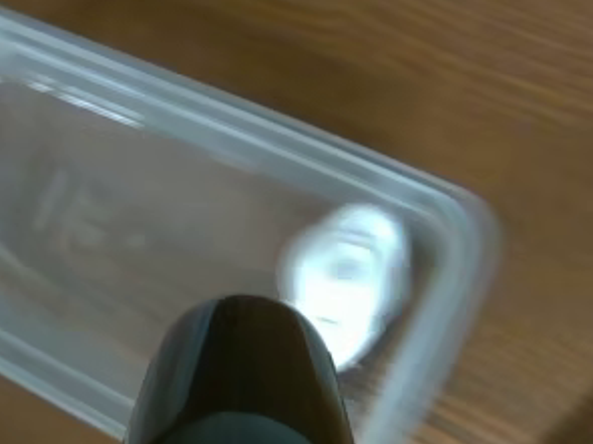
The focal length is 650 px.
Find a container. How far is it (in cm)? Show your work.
Position in the image: (29, 185)
Edge pixels: (38, 392), (166, 73)
Apparent span = √((166 − 38)² + (392 − 73)²) = 344 px
Real span ≈ 19.2 cm
Distance from the camera = focal length × real span ÷ apparent span = 650 × 19.2 ÷ 344 = 36.3 cm
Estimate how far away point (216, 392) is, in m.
0.07
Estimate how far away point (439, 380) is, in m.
0.31
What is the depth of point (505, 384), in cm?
30.3
